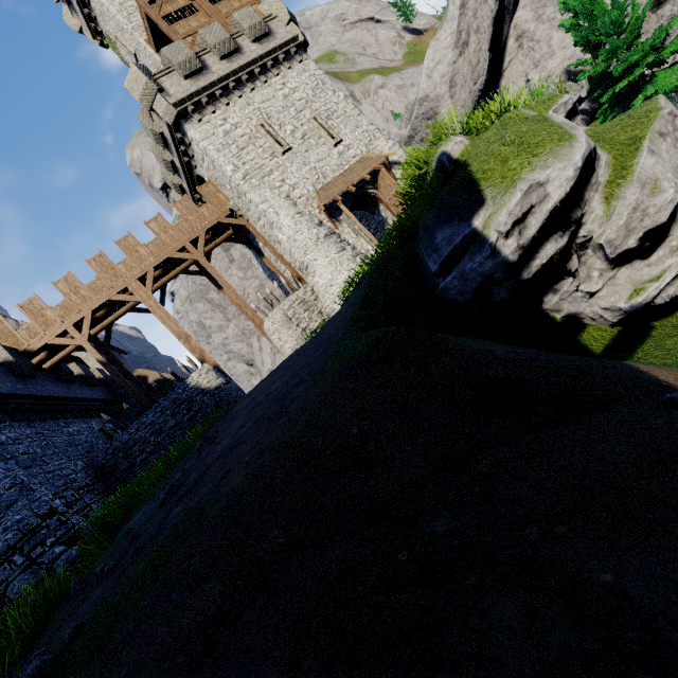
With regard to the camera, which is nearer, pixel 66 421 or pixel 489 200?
pixel 489 200

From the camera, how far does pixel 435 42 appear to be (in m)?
26.3

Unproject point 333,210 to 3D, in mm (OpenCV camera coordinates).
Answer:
(-349, -7712, 20312)

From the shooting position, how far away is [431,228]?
21.4 feet

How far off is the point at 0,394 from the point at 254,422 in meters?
15.1

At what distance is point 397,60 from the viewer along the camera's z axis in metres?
50.3

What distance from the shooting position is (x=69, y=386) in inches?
837

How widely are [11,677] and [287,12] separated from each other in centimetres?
3002

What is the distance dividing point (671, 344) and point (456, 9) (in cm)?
3157

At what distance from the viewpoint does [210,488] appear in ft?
16.2

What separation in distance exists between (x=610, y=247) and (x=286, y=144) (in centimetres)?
1949

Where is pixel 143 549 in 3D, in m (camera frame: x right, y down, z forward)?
(-2.81, 3.02, 4.87)

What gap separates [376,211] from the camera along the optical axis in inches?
890

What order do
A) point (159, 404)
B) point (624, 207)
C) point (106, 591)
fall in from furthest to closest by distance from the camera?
point (159, 404) > point (624, 207) > point (106, 591)

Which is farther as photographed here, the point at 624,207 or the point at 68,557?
the point at 68,557

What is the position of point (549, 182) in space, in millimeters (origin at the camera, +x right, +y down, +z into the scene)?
(3283, -2440, 5293)

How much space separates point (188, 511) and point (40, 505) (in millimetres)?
9196

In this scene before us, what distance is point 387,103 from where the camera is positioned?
148 feet

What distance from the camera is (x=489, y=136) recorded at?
716 cm

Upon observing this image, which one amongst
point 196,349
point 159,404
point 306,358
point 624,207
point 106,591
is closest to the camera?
point 106,591

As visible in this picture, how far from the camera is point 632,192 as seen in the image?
5.29 m

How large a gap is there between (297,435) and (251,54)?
25.2 metres
